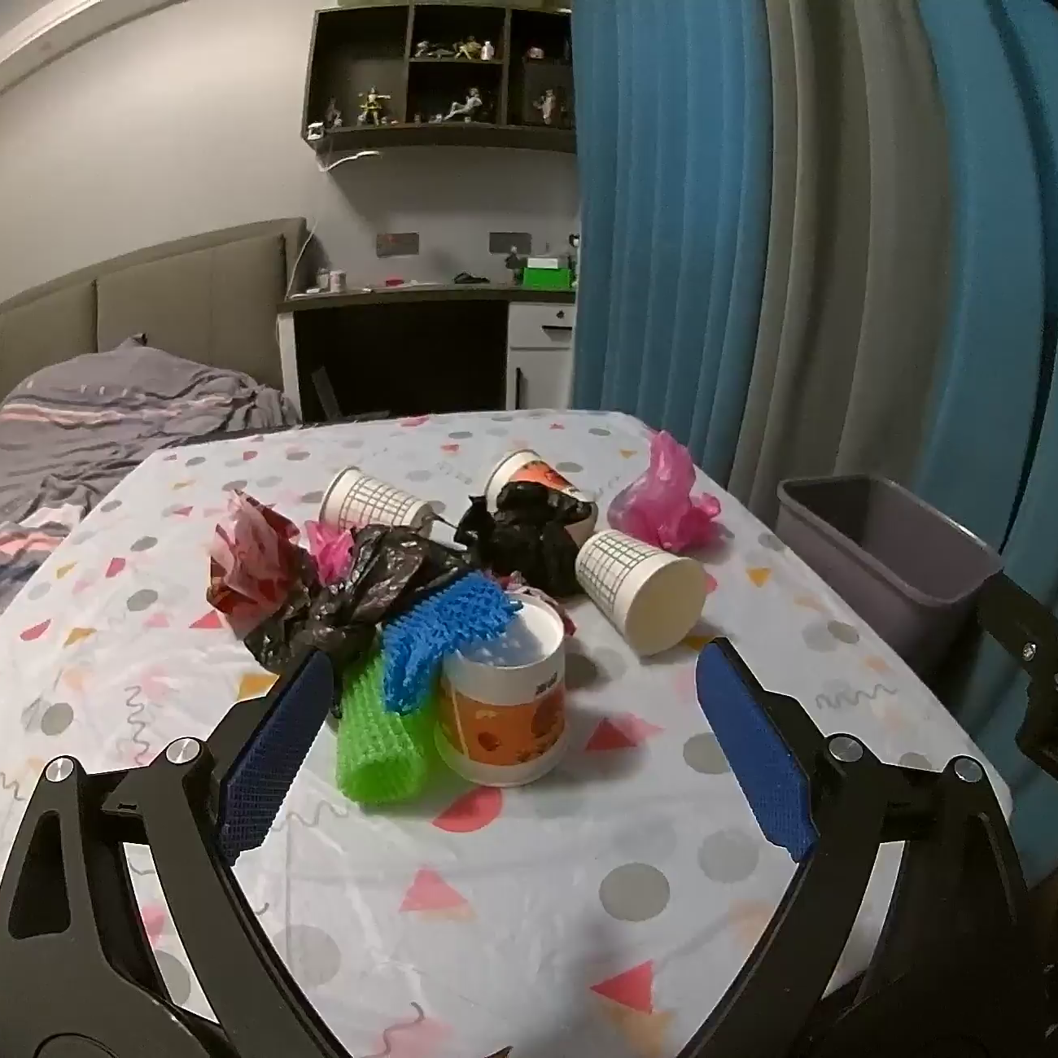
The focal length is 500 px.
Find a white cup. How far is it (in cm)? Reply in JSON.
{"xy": [649, 589], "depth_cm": 28.9}
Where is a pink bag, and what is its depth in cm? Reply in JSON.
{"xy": [657, 509], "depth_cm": 39.9}
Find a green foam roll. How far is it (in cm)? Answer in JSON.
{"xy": [386, 751], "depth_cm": 19.3}
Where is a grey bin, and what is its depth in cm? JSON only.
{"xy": [907, 567], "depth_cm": 47.7}
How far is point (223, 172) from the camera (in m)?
1.364
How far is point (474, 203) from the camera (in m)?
1.702
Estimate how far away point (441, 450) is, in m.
0.622
